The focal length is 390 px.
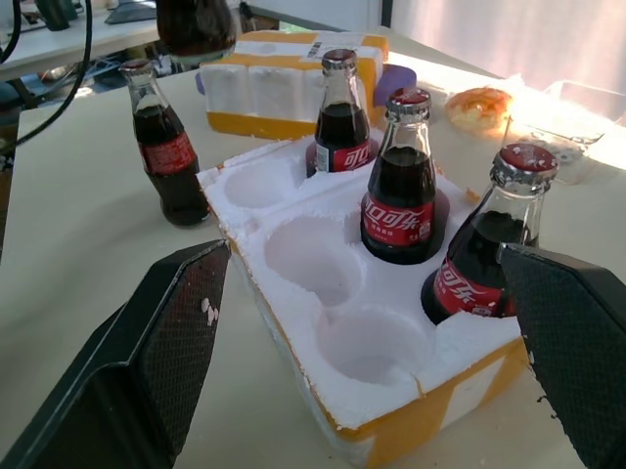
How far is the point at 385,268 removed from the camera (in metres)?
0.293

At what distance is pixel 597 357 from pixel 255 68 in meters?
0.524

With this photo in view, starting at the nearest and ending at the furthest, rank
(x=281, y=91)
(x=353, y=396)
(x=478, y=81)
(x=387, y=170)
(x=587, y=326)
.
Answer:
(x=587, y=326) → (x=353, y=396) → (x=387, y=170) → (x=281, y=91) → (x=478, y=81)

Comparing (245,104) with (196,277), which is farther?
(245,104)

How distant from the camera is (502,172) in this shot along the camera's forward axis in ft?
0.621

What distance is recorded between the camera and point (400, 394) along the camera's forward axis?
19.2 centimetres

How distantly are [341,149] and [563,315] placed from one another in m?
0.278

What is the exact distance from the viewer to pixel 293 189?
35.9cm

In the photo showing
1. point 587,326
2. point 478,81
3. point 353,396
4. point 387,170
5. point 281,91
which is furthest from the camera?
point 478,81

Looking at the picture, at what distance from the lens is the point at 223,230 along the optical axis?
12.16 inches

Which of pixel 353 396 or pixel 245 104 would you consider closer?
pixel 353 396

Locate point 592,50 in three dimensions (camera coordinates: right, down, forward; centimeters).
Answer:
(52.0, -33.8, 69.8)

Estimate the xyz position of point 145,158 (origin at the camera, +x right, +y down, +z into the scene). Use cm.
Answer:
(-16.6, -7.7, 39.2)

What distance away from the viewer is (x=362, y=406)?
0.189m

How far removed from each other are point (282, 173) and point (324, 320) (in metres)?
0.168

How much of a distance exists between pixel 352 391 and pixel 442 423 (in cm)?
9.3

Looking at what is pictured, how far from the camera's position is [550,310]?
0.079 metres

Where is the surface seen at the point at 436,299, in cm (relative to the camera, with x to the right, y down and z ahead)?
(8.5, 4.3, 25.3)

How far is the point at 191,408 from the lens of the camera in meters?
0.072

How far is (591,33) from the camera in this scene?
0.689 metres

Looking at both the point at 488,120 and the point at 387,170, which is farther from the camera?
the point at 488,120

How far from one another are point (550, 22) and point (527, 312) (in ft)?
2.922

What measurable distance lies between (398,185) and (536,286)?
18.1 cm
